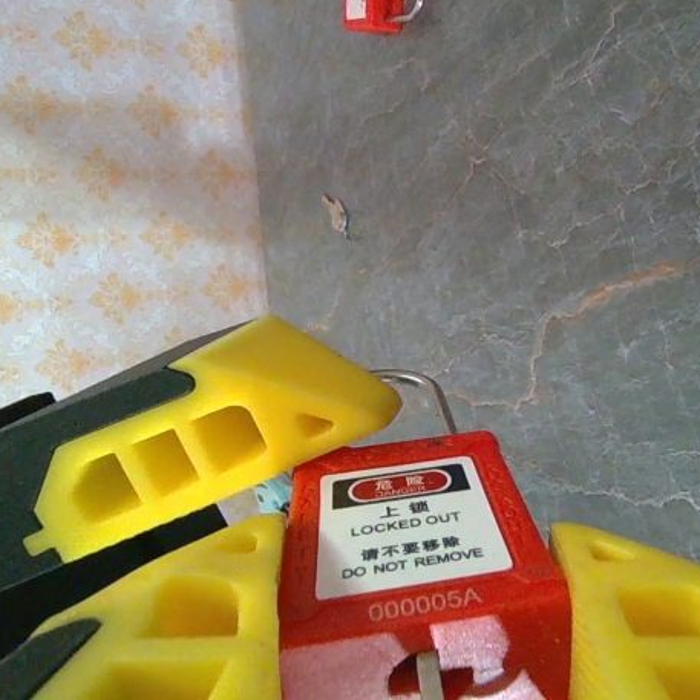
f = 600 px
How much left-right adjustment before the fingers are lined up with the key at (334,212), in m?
left by 0.082 metres
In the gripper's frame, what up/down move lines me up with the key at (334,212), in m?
down by 0.056 metres
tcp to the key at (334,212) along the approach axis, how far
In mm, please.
408 millimetres
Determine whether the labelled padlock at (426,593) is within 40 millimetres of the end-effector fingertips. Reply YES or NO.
YES
